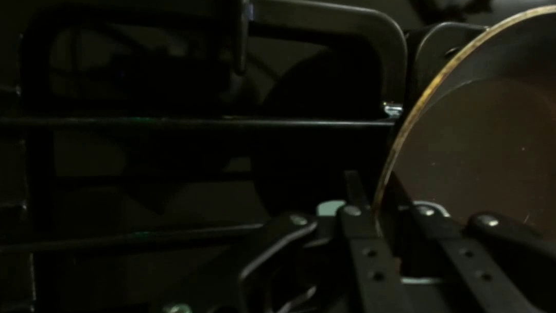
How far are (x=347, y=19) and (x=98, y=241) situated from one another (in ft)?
0.544

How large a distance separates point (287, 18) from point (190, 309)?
156mm

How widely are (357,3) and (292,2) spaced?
0.253 feet

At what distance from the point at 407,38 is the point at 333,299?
0.634 ft

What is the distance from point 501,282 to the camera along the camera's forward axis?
3.28 inches

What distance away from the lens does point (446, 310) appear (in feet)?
0.277

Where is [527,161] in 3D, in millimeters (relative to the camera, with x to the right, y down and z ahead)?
(121, 2, 177)

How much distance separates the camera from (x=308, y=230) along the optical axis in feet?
0.378

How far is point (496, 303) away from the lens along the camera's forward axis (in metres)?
0.075

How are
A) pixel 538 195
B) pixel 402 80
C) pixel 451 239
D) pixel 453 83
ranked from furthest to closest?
pixel 402 80, pixel 538 195, pixel 453 83, pixel 451 239

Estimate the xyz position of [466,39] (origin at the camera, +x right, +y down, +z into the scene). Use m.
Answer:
(0.118, -0.073, 0.231)

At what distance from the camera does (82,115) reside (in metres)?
0.164

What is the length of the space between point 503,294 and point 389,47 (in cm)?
16.5

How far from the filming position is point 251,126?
177 millimetres

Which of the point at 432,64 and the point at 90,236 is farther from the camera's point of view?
the point at 432,64

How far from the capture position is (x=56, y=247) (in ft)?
0.558

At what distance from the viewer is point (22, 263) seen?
0.181 m

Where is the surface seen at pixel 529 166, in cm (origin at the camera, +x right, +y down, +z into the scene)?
(12.3, 0.5, 17.8)

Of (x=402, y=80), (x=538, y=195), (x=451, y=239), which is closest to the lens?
(x=451, y=239)

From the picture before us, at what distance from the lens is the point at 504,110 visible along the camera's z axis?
0.169 m

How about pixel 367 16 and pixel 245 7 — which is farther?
pixel 367 16

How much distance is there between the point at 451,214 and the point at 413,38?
0.367 feet
